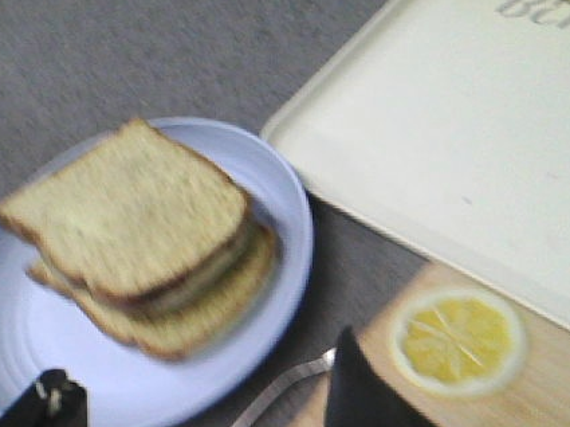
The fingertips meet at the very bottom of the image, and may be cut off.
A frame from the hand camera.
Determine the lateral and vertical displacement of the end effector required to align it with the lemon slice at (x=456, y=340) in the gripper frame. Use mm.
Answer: right by 120; down by 85
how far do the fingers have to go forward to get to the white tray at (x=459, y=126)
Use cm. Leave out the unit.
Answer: 29.8
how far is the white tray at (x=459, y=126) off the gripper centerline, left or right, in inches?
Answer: right by 6.2
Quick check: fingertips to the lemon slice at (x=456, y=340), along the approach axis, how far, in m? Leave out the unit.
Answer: 0.175
